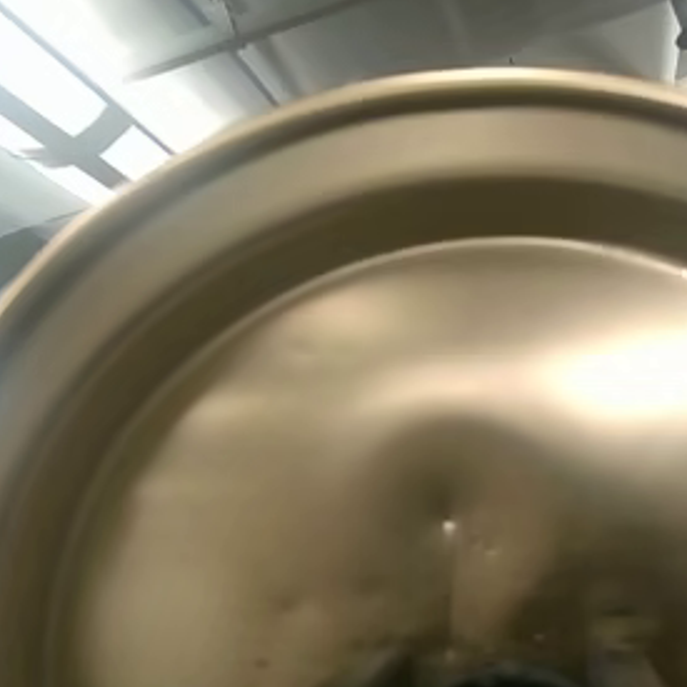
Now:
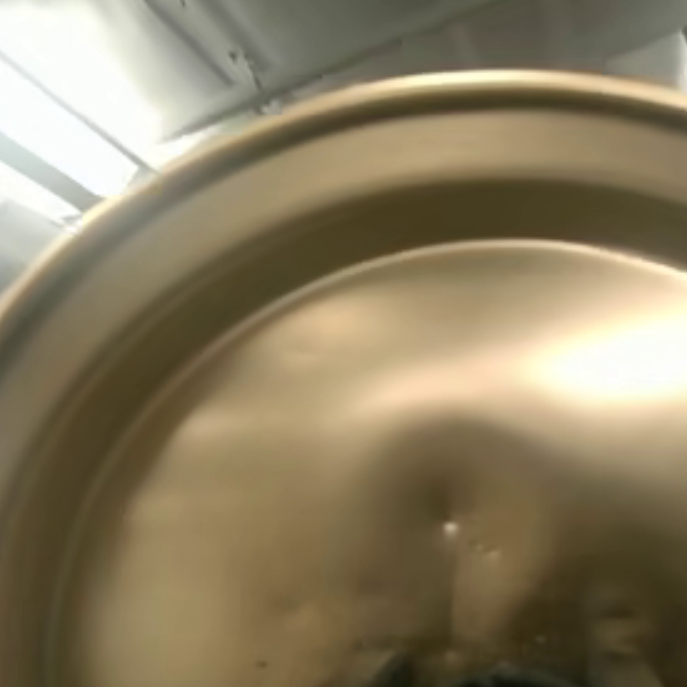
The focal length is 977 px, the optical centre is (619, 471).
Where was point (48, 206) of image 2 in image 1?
[10, 138]
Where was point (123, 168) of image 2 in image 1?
[90, 103]
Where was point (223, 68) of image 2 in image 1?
[198, 7]
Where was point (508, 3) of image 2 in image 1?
out of view
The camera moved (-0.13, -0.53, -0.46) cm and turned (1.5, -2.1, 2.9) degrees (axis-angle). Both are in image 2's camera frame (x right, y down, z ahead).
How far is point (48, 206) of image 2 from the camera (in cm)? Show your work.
Match in image 1: (10, 138)
Lens distortion: too large to triangulate
Depth ≈ 189.5 cm
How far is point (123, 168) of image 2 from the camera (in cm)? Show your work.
Match in image 1: (90, 103)
Lens distortion: too large to triangulate
Depth ≈ 190.8 cm
